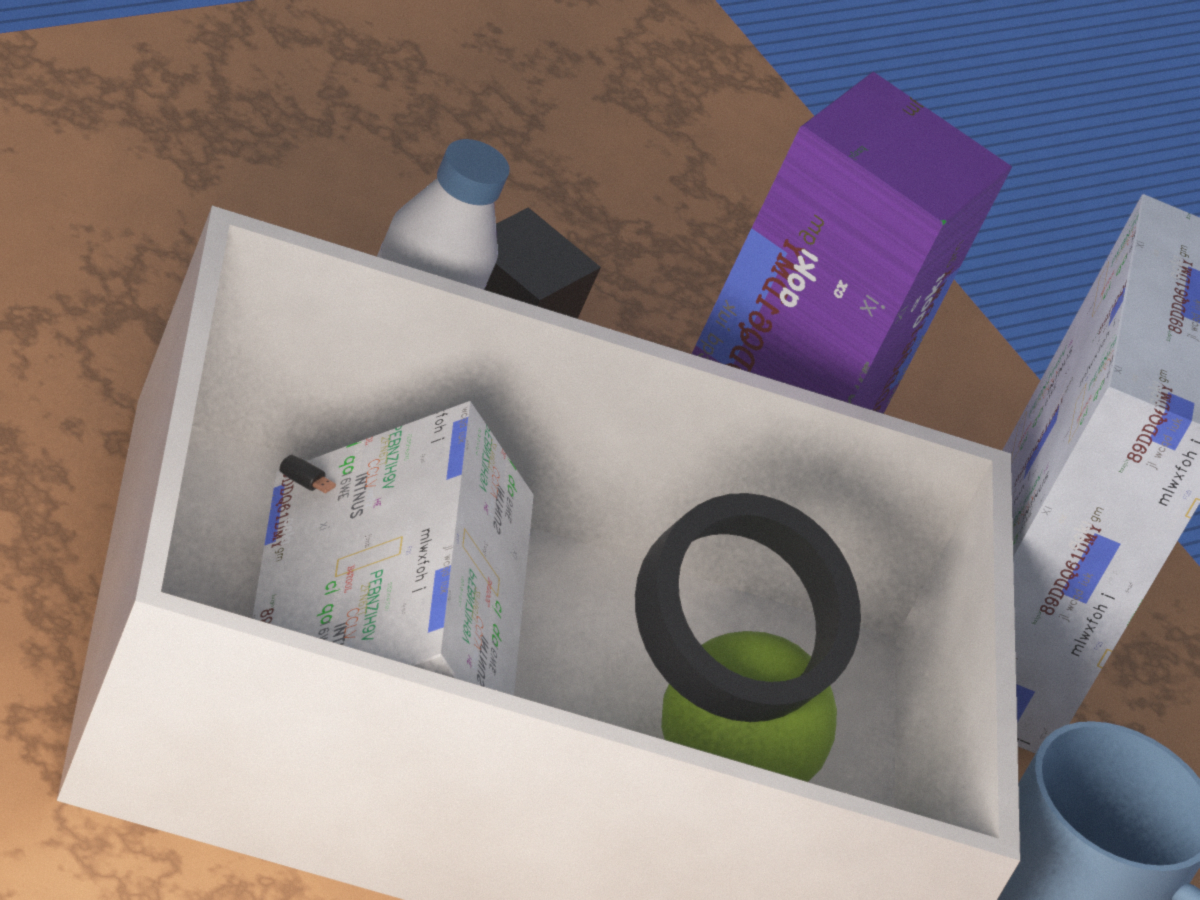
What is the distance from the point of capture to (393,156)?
2.313m

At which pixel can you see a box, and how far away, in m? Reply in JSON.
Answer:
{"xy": [854, 247], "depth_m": 2.108}

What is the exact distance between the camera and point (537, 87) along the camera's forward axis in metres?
2.397

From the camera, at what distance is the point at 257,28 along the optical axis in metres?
2.351

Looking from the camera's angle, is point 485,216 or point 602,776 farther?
point 485,216

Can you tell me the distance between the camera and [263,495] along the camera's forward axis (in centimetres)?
209.1

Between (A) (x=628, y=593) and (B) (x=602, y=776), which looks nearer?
(B) (x=602, y=776)

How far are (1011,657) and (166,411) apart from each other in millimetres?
379

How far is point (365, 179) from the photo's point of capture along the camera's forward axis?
7.517 feet

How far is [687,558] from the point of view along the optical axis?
7.039 ft

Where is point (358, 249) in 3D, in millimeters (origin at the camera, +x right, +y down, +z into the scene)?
(-117, -97, 2249)

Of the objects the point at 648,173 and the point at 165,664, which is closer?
the point at 165,664

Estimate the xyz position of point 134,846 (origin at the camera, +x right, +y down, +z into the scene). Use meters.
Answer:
(-0.192, 0.164, 1.911)

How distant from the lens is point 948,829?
6.256ft

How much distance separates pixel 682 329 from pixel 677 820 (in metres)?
0.441

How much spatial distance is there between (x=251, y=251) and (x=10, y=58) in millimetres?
280

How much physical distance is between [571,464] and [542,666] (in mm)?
100

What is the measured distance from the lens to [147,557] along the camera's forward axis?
186.1 centimetres
